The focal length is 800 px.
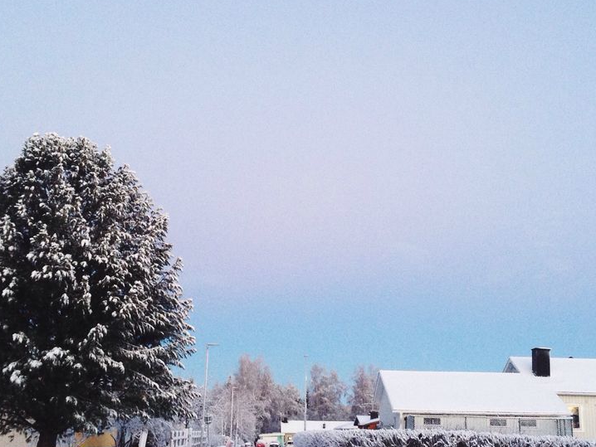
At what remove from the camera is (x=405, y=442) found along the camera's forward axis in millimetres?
25942

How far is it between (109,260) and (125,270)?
0.68 m

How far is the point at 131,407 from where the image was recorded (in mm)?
27440

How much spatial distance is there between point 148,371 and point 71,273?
4672mm

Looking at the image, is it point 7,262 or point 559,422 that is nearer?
point 7,262

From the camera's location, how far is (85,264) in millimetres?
26239

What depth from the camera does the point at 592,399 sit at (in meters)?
44.0

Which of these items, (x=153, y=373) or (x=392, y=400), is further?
(x=392, y=400)

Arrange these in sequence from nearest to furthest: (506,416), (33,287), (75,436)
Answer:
(33,287) → (75,436) → (506,416)

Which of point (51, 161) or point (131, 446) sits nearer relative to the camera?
point (51, 161)

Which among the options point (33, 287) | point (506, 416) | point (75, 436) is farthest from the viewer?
point (506, 416)

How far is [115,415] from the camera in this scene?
2664 cm

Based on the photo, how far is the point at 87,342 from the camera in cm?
2551

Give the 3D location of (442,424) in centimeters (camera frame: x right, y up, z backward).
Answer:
(723, -1009, -4029)

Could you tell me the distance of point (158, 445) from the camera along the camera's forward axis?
54.7 metres

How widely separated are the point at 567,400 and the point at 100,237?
28.8m

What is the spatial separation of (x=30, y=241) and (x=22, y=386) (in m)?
4.89

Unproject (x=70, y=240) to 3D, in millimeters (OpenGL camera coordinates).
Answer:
(-7558, -553, -26622)

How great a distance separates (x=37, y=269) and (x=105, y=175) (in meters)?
4.50

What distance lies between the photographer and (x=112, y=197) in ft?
92.5

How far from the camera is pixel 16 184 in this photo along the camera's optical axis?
2802 centimetres

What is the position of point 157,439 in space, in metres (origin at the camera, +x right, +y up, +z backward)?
(-9.30, -14.31, -52.96)

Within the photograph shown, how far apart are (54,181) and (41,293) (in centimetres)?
408
